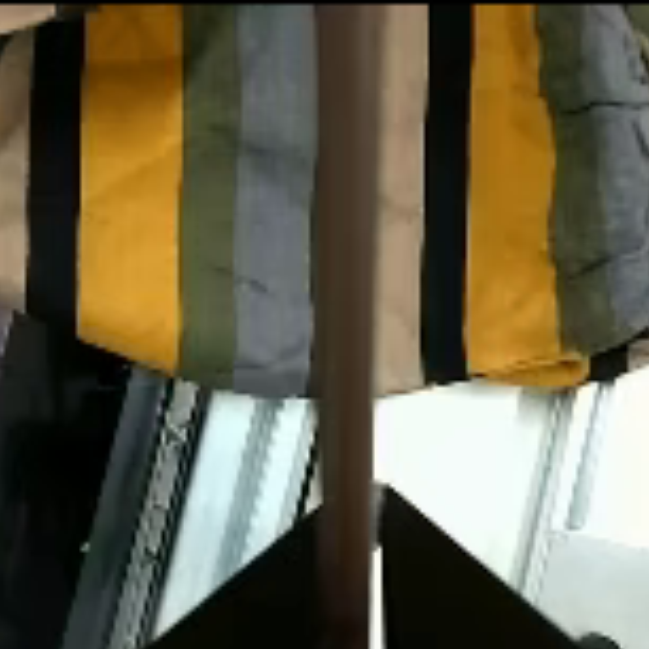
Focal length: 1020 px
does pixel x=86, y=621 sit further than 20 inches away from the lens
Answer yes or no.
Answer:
no
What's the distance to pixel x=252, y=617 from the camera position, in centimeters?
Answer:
Seen from the camera, pixel x=252, y=617 lies at a depth of 7.5 centimeters.
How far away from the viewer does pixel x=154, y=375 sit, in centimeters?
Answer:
Pixel x=154, y=375 appears at a camera distance of 32.7 centimeters.
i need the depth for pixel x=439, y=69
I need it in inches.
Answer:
The camera is separated from pixel x=439, y=69 by 12.7 inches.
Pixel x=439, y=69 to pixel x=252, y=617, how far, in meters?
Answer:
Straight-line distance, pixel x=439, y=69 to pixel x=252, y=617: 0.271 meters.
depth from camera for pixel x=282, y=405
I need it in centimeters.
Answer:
The estimated depth of pixel x=282, y=405 from the camera is 33.1 centimeters.
